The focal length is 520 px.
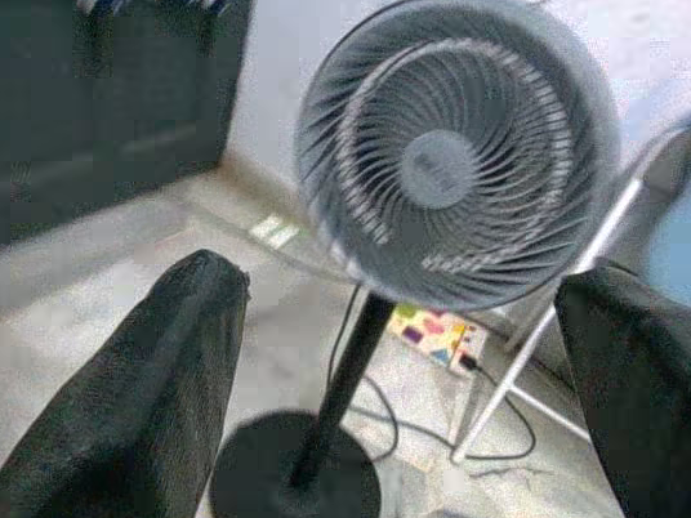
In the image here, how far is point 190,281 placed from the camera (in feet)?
0.277

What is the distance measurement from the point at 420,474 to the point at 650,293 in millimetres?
958

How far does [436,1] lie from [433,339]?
0.930 metres

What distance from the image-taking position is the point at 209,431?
0.083m

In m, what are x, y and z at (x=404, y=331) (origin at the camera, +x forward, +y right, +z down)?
(1.222, 0.136, 0.170)

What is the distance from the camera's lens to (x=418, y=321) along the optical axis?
49.67 inches

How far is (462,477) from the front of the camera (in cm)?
97.1

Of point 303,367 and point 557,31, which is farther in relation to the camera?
point 303,367

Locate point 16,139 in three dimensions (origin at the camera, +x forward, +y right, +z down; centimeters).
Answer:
(96.9, -59.6, -21.6)

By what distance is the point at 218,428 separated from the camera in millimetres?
89

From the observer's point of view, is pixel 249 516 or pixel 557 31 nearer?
pixel 557 31

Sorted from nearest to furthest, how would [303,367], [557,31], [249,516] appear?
[557,31]
[249,516]
[303,367]

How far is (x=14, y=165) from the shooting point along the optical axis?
992mm

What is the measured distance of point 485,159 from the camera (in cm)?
41.7

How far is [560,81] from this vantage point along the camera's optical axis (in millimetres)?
383

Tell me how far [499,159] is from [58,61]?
882mm

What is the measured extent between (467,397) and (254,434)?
18.42 inches
